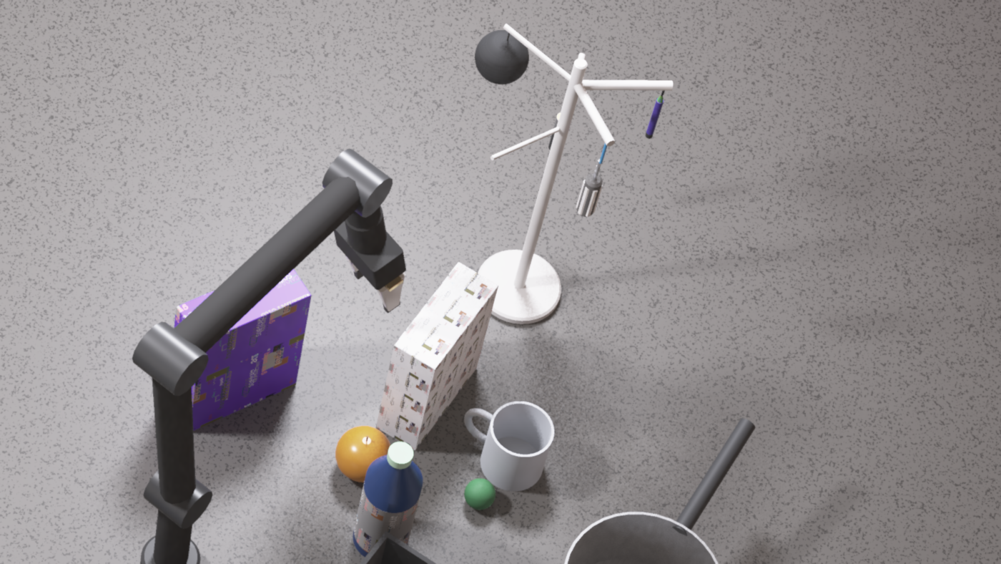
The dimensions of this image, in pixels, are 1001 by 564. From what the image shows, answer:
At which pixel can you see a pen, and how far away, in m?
[654, 117], 3.528 m

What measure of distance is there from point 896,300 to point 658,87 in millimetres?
619

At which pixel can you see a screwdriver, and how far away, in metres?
[590,193], 3.491 metres

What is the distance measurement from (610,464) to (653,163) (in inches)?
19.58

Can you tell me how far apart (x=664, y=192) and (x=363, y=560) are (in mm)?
801

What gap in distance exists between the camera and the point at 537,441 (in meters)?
3.675

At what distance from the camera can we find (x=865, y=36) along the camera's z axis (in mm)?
4174

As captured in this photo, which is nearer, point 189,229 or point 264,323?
point 264,323

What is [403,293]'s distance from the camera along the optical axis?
3799mm

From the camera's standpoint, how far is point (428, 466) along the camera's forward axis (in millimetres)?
3656

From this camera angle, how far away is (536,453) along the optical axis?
3.589m

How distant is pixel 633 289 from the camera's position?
385.9 cm

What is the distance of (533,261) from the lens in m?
3.842

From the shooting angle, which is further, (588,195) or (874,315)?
(874,315)

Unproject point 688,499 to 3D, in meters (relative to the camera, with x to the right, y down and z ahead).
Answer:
(0.243, 0.280, 3.687)

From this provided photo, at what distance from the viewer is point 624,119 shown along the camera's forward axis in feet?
13.189

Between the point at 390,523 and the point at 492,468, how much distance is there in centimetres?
20.0

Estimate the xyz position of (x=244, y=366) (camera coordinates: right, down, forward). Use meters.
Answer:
(-0.320, 0.106, 3.572)

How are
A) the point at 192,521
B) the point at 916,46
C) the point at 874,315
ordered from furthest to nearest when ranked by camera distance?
the point at 916,46 > the point at 874,315 > the point at 192,521
